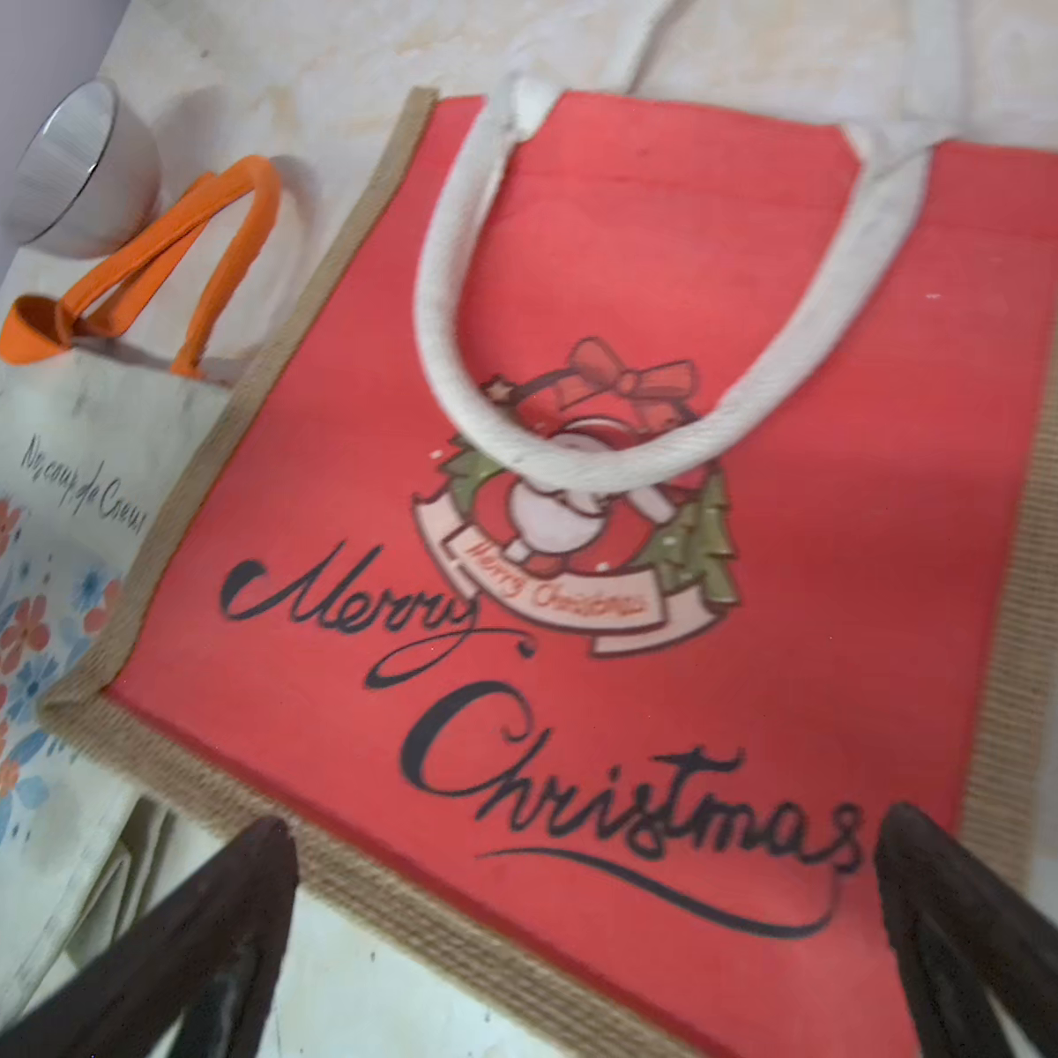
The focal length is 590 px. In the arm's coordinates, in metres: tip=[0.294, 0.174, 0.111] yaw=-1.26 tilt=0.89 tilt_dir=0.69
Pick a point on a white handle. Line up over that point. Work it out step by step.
White handle: at (881, 214)
Going straight down, the gripper lands at: (698, 806)
Gap right in the picture ≈ 0.065 m
Gap up in the picture ≈ 0.160 m
Picture right, in the arm's axes = (cos(yaw), sin(yaw)) = (cos(-1.26), sin(-1.26)) = (0.306, -0.952)
Picture up, in the arm's axes = (-sin(yaw), cos(yaw)) = (0.952, 0.306)
Move = gap right · picture right + gap up · picture up = 0.065 · (0.306, -0.952) + 0.160 · (0.952, 0.306) = (0.172, -0.013) m
New position = tip + move = (0.294, 0.174) + (0.172, -0.013) = (0.466, 0.161) m
Distance to move = √(0.172² + (-0.013)²) = 0.172 m
Lined up before moving (within 0.02 m)? 0.172 ≥ 0.02, so no
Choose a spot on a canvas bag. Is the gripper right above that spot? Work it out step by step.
Canvas bag: at (586, 677)
Going straight down, the gripper lands at: (698, 806)
Gap right in the picture ≈ -0.030 m
Gap up in the picture ≈ 0.031 m
Picture right, in the arm's axes = (cos(yaw), sin(yaw)) = (cos(-1.26), sin(-1.26)) = (0.306, -0.952)
Picture up, in the arm's axes = (-sin(yaw), cos(yaw)) = (0.952, 0.306)
Move = gap right · picture right + gap up · picture up = -0.030 · (0.306, -0.952) + 0.031 · (0.952, 0.306) = (0.020, 0.038) m
New position = tip + move = (0.294, 0.174) + (0.020, 0.038) = (0.314, 0.212) m
Distance to move = √(0.020² + 0.038²) = 0.043 m
Lined up (within 0.02 m)? 0.043 ≥ 0.02, so no
